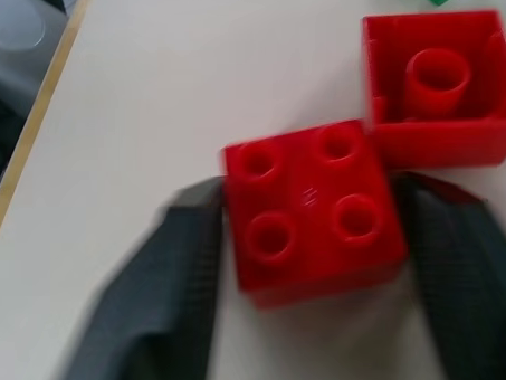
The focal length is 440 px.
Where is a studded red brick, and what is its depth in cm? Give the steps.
Position in the image: (312, 208)
Edges: (230, 231), (393, 196)
Size in pixels = sqrt((393 - 230)^2 + (231 - 196)^2) = 167 px
True size: about 3.4 cm
Distance = focal length * true size / size in pixels = 440 * 3.4 / 167 = 9.0 cm
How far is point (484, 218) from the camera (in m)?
0.08
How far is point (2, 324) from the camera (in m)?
0.10
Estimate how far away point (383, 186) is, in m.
0.09
